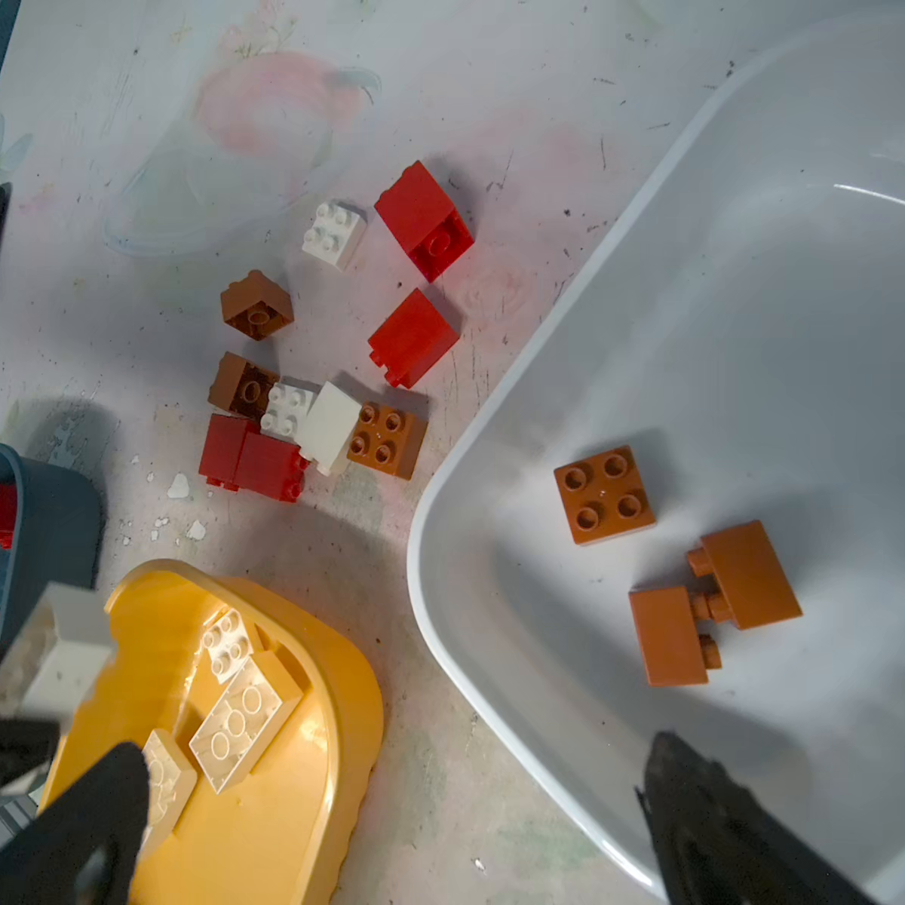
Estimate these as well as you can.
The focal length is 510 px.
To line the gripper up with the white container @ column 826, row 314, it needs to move 17.7 centimetres right.
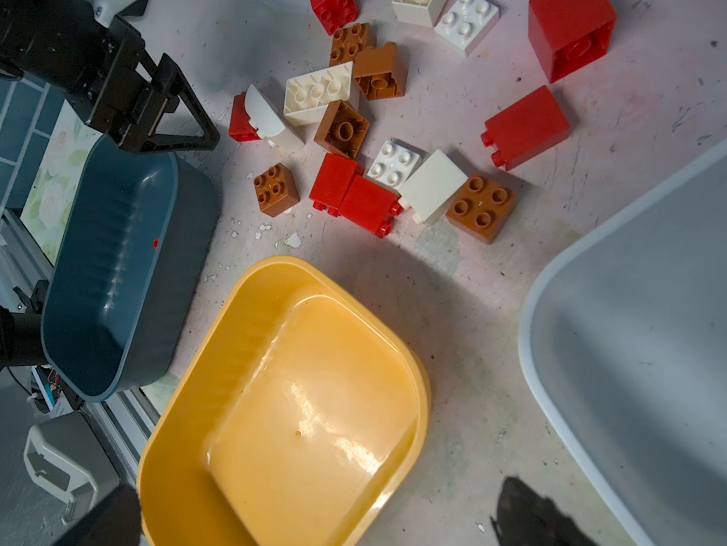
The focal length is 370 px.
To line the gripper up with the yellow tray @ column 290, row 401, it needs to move 1.5 centimetres left.
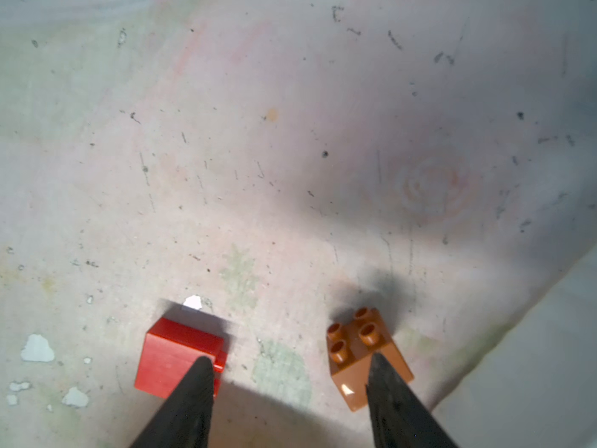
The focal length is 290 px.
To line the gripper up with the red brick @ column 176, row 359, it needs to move 5.5 centimetres left.
